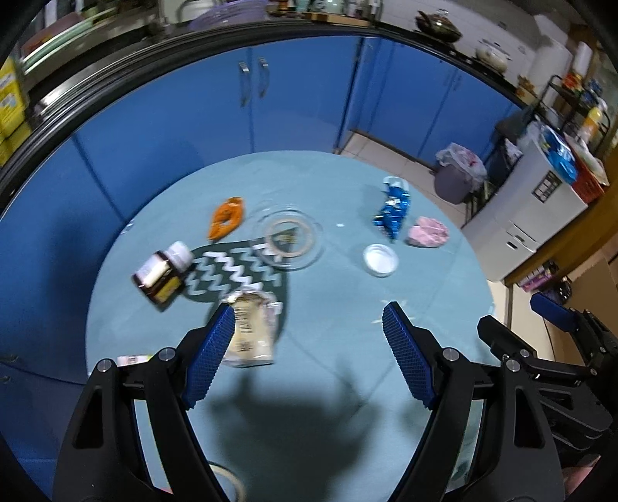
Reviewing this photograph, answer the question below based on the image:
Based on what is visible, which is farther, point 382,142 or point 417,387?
point 382,142

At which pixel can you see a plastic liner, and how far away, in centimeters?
(473, 166), 108.9 centimeters

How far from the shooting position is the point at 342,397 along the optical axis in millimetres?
197

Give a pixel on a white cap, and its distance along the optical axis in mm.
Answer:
(181, 255), 230 mm

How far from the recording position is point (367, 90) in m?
1.199

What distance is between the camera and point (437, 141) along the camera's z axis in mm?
1226

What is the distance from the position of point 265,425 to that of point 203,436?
0.207 feet

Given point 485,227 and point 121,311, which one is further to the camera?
point 485,227

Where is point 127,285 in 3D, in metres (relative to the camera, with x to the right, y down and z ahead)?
(-0.225, 0.047, 0.235)

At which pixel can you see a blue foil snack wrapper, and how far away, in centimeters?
(394, 211), 30.3 centimeters

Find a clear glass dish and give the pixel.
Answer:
[289,240]

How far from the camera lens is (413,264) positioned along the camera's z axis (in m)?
0.286

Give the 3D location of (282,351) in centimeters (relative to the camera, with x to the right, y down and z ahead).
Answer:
(-2.4, 10.1, 21.9)

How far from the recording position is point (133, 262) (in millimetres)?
253

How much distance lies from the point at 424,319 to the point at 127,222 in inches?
18.94

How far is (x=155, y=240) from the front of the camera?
273 millimetres

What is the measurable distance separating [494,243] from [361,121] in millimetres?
1123

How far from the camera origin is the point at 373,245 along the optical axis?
0.283m

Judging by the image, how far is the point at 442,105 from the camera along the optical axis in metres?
1.028

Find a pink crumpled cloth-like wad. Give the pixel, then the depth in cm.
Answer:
(428,232), 29.3 cm

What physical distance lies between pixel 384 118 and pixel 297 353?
1.522m

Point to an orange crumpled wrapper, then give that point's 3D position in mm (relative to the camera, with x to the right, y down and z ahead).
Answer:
(226, 218), at (-102, -38, 290)

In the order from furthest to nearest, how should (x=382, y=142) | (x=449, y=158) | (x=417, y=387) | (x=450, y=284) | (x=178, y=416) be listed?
(x=382, y=142) > (x=449, y=158) > (x=450, y=284) > (x=417, y=387) > (x=178, y=416)
